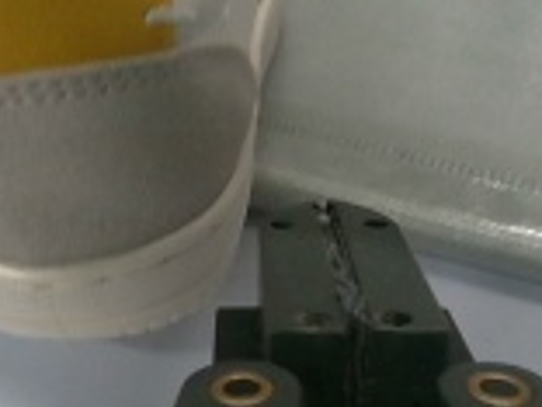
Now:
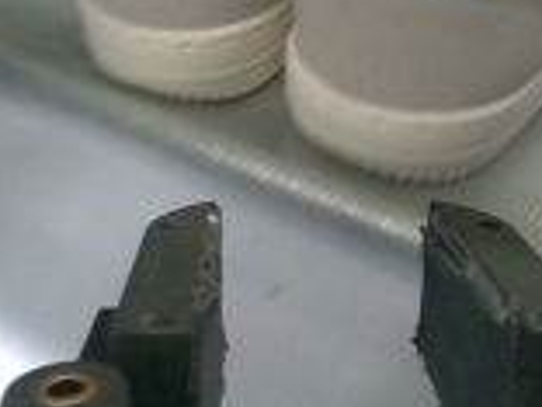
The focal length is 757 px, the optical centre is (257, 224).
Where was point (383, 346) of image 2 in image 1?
hidden
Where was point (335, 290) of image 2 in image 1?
hidden
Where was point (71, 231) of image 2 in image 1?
out of view
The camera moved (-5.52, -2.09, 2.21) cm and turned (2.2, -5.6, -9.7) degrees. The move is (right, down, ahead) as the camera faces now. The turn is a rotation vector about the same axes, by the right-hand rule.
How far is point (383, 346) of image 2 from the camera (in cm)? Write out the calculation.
Same point in image 1: hidden, so can't triangulate
Depth: about 15.6 cm
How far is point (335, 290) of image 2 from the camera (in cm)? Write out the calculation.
Same point in image 1: hidden, so can't triangulate
Depth: about 16.5 cm
